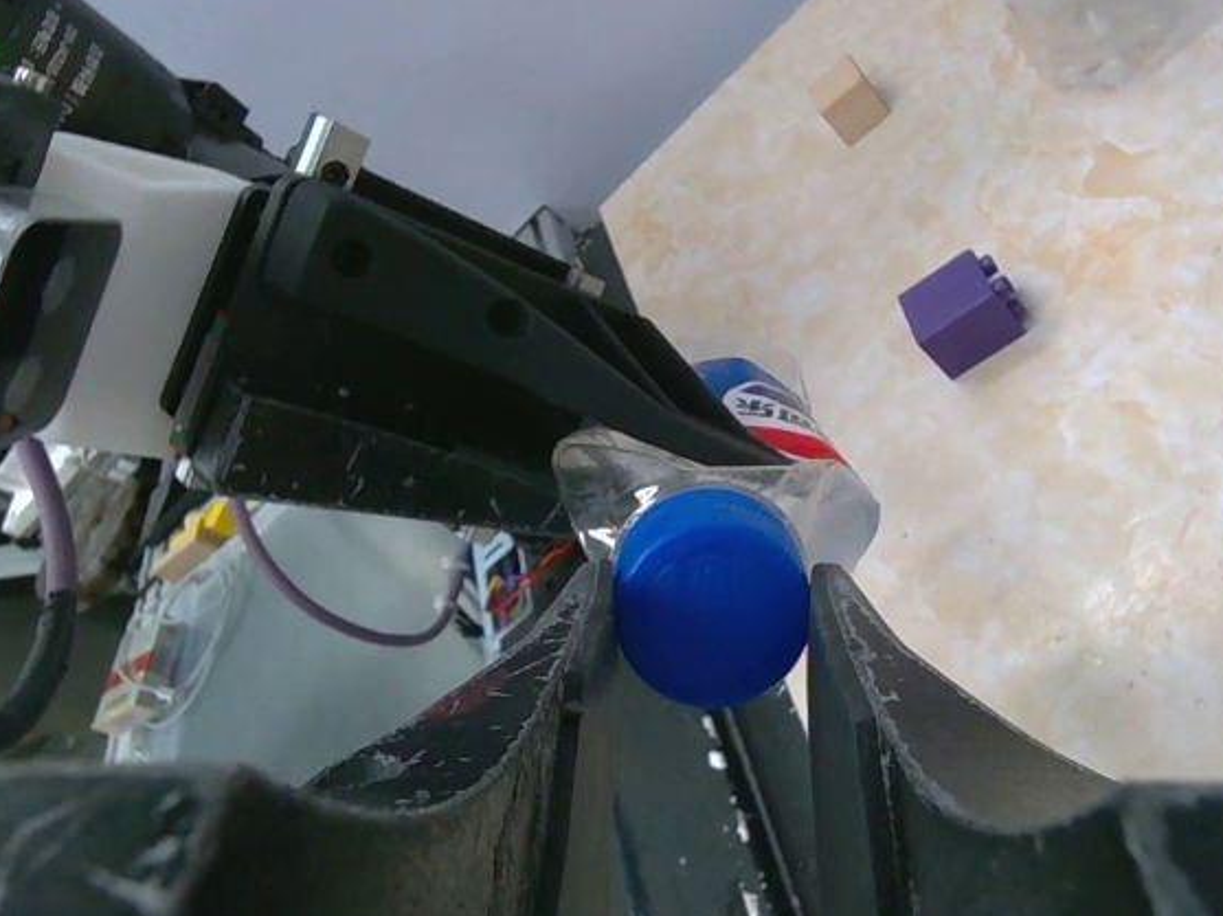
Query: If the purple cube at 962,308 is pushed straight away from the bottle at 716,537, which way does the purple cube at 962,308 slide in the image, left or right?
Result: Right.
Query: Facing the camera, which way do I nudge the purple cube at 962,308 so it gets nearer the bottle at 716,537, my left or right?
Result: Right.
Query: Which of the purple cube at 962,308 or the bottle at 716,537 could a straight wire from the camera reach using the shorter length?
Result: The bottle.
